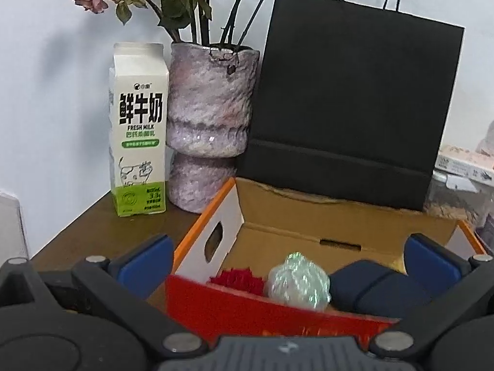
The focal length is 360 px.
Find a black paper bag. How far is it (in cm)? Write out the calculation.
Pixel: (354, 90)
Opposite edges: (329, 196), (372, 7)
Size in pixels = sqrt((372 - 329)^2 + (196 - 7)^2) = 194 px
True size ≈ 25.5 cm
Depth = focal length * true size / size in pixels = 360 * 25.5 / 194 = 47.3 cm
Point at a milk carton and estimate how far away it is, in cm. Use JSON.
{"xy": [139, 77], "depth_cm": 41.6}
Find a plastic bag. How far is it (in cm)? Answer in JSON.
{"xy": [297, 282], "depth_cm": 31.9}
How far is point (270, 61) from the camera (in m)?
0.452
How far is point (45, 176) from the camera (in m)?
0.648
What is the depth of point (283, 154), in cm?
47.7
